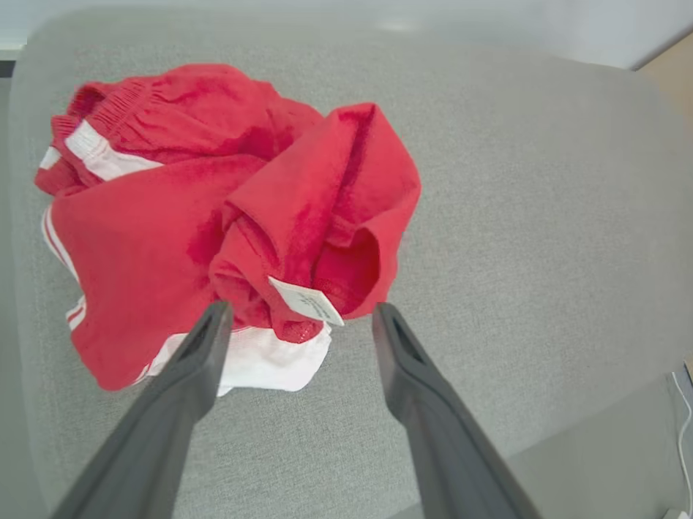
**Question:** i need the depth for the point at (370,463)
Report lengths in centimetres. Round it.
**Answer:** Looking through the camera, the point at (370,463) is about 26 centimeters away.

**Question:** Tell me how far into the scene the point at (544,264) sits, measured from the camera. Report lengths in centimetres. Round it.
**Answer:** Measured from the camera, the point at (544,264) is 37 centimeters away.

**Question:** Which is farther out, the point at (664,362) or the point at (521,419)?
**Answer:** As for the point at (664,362) and the point at (521,419), the farther away is the point at (664,362).

**Question:** Compute the norm of the vector from the point at (521,419) to the point at (370,463). Report lengths in centimetres. Round it.
**Answer:** Taking depth into account, the point at (521,419) and the point at (370,463) are 14 centimeters apart.

**Question:** Does the point at (497,210) appear closer to the camera than the point at (654,241) in this picture?
**Answer:** yes

**Question:** What's the camera's distance to the point at (456,154)? Report lengths in centimetres. Round it.
**Answer:** Seen from the camera, the point at (456,154) lies at a depth of 38 centimeters.

**Question:** What's the length of the vector from the point at (664,362) to the point at (544,264)? Report lengths in centimetres. Round it.
**Answer:** The straight-line distance between the point at (664,362) and the point at (544,264) is 17 centimeters.

